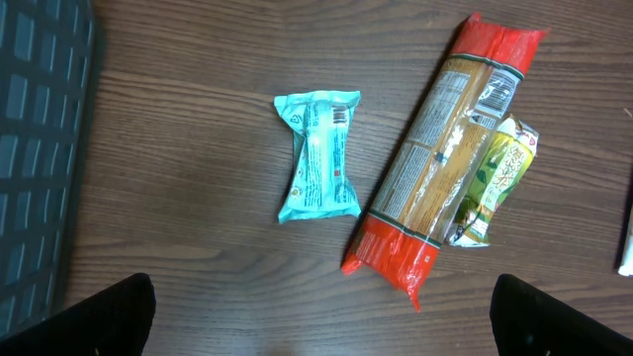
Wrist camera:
The spot at <262, 78> appears at a camera distance of 32.8 centimetres.
Of the spot at <572, 99> and the spot at <440, 219>, the more remote from the camera is the spot at <572, 99>.
The depth of the spot at <108, 278> is 31.4 centimetres.
The spot at <262, 78> and the spot at <440, 219> sit about 22.3 centimetres from each other.
The spot at <162, 247> sits 31.9 centimetres from the camera.
From the viewpoint of this photo, the spot at <433, 65> is 34.9 centimetres away.
Along the camera's viewing axis, the spot at <242, 179> is 32.7 centimetres out.
